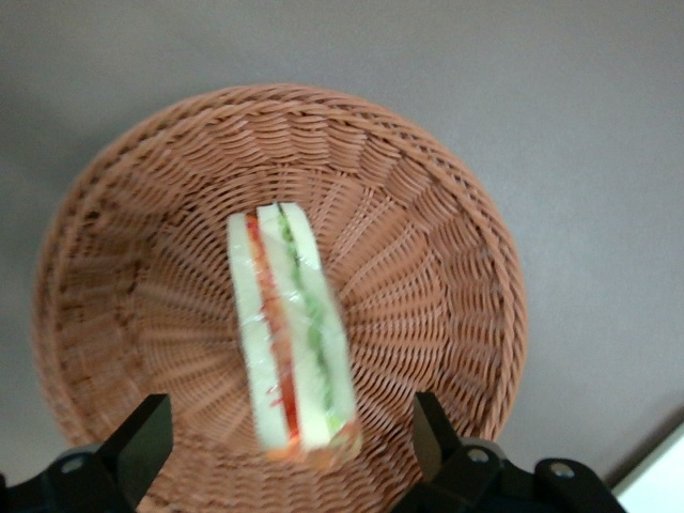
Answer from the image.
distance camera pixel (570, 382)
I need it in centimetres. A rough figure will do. 31cm
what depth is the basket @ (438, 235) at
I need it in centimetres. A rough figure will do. 27cm
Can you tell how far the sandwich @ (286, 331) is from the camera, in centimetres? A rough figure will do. 20cm
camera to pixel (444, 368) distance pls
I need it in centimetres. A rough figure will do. 29cm
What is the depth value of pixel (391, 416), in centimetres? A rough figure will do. 30cm
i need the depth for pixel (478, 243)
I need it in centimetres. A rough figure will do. 24cm
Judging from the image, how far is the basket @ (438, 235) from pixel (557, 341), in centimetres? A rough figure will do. 13cm
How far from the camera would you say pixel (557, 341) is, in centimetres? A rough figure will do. 31cm
